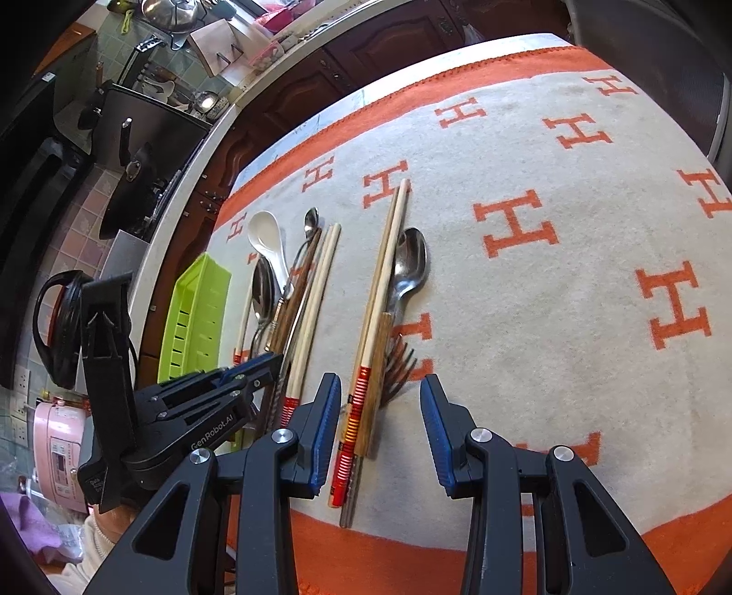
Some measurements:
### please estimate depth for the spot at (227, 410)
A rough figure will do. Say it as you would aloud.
thirteen centimetres

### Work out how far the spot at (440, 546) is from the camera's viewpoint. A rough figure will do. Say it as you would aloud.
twelve centimetres

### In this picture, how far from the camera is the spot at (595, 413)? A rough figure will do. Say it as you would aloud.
ten centimetres

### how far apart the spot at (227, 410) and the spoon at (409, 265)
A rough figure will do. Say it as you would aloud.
fourteen centimetres

